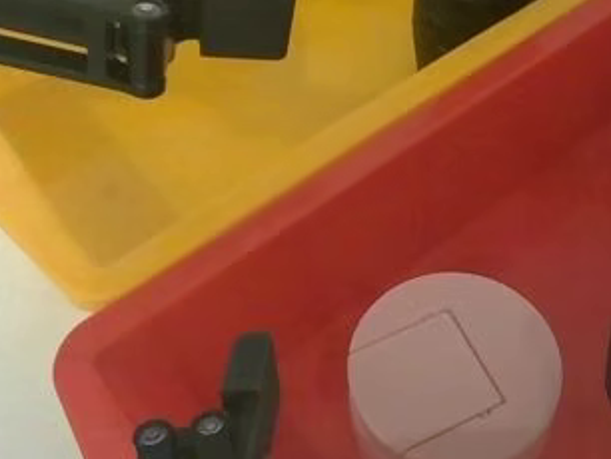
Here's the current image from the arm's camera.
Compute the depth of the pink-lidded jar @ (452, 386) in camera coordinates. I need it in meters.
Looks like 0.176m.
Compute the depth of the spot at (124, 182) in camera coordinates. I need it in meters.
Looks like 0.330m.
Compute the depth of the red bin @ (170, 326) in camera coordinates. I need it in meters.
Looks like 0.219m.
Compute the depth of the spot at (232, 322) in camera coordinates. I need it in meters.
Looks like 0.236m.
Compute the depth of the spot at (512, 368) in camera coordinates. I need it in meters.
Looks like 0.176m.
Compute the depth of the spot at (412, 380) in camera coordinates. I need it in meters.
Looks like 0.178m.
